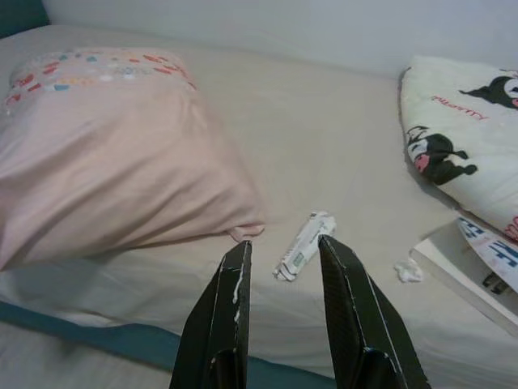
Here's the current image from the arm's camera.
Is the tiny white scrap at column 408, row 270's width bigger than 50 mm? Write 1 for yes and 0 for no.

0

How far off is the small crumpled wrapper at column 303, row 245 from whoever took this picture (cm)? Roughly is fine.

around 48 cm

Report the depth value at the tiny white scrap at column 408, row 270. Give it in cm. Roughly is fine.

around 45 cm

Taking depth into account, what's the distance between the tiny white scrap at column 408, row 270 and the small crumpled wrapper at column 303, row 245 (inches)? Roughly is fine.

around 6 in

